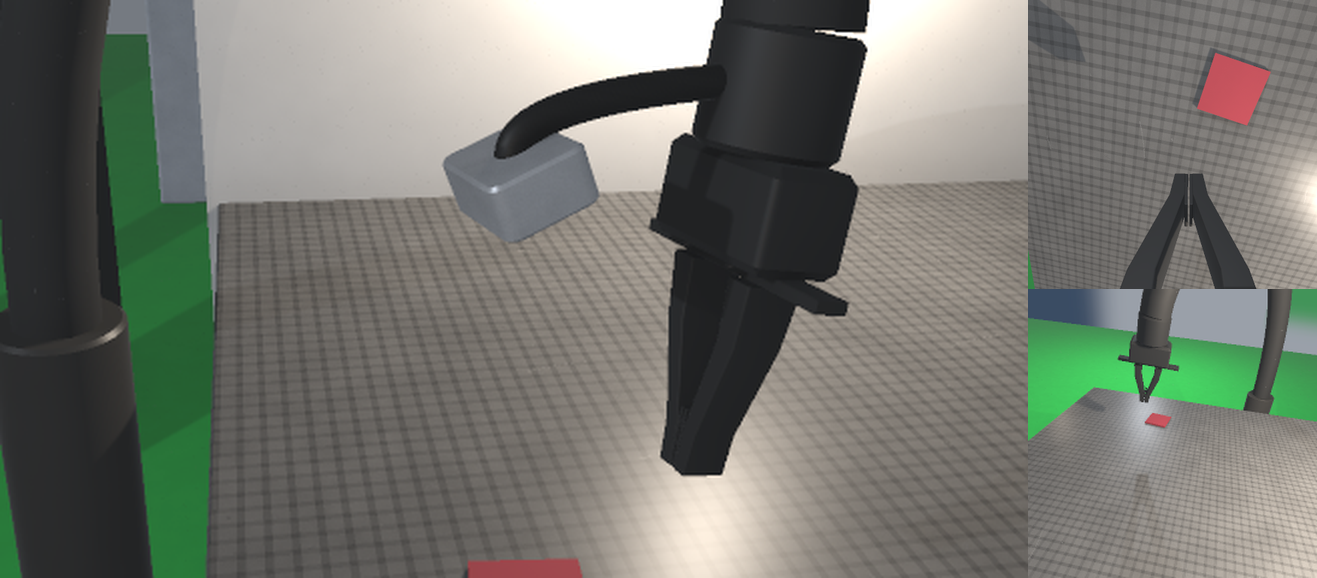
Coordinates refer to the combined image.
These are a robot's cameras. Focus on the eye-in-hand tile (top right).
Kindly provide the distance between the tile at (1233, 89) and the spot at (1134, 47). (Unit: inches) Straight line: 4.2 in.
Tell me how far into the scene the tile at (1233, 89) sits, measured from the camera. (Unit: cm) It's 19.2 cm away.
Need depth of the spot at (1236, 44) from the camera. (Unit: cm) About 18.1 cm.
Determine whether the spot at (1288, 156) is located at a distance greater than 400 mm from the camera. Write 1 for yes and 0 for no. 0
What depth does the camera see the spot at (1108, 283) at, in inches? Its depth is about 13.6 in.
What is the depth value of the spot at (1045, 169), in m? Roughly 0.278 m from the viewpoint.
